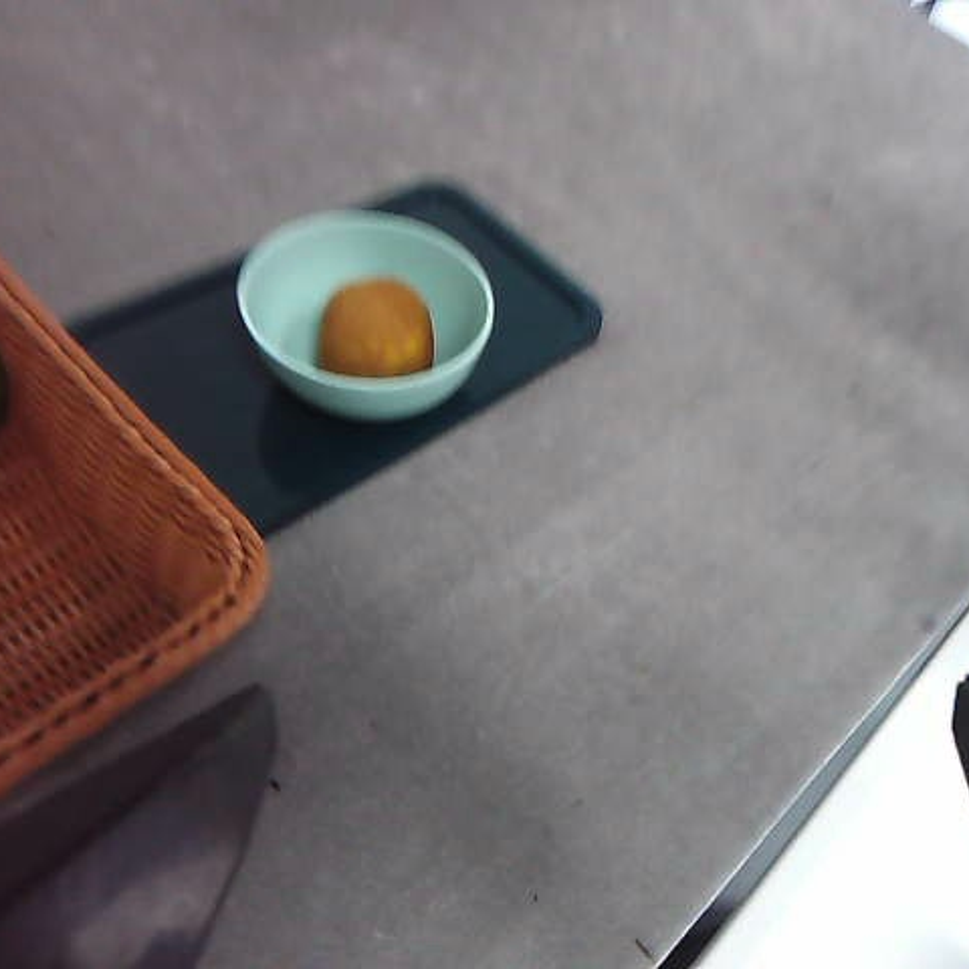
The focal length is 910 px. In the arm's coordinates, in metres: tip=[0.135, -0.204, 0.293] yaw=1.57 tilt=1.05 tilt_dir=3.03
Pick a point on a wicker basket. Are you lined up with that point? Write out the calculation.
Wicker basket: at (108, 566)
Spot straight below the gripper: below the image
Error right in the image ≈ -0.175 m
Error up in the image ≈ 0.169 m
Image right, in the arm's axes = (cos(yaw), sin(yaw)) = (cos(1.57), sin(1.57)) = (0.001, 1.000)
Image up, in the arm's axes = (-sin(yaw), cos(yaw)) = (-1.000, 0.001)
Move = error right × image right + error up × image up = -0.175 × (0.001, 1.000) + 0.169 × (-1.000, 0.001) = (-0.169, -0.175) m
New position = tip + move = (0.135, -0.204) + (-0.169, -0.175) = (-0.034, -0.379) m
Length of the move = √((-0.169)² + (-0.175)²) = 0.243 m
Lined up (within 0.02 m)? 0.243 ≥ 0.02, so no
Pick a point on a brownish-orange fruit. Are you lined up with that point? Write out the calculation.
Brownish-orange fruit: at (376, 328)
Spot straight below the gripper: below the image
Error right in the image ≈ -0.083 m
Error up in the image ≈ 0.293 m
Image right, in the arm's axes = (cos(yaw), sin(yaw)) = (cos(1.57), sin(1.57)) = (0.001, 1.000)
Image up, in the arm's axes = (-sin(yaw), cos(yaw)) = (-1.000, 0.001)
Move = error right × image right + error up × image up = -0.083 × (0.001, 1.000) + 0.293 × (-1.000, 0.001) = (-0.293, -0.083) m
New position = tip + move = (0.135, -0.204) + (-0.293, -0.083) = (-0.158, -0.287) m
Length of the move = √((-0.293)² + (-0.083)²) = 0.305 m
Lined up (within 0.02 m)? 0.305 ≥ 0.02, so no
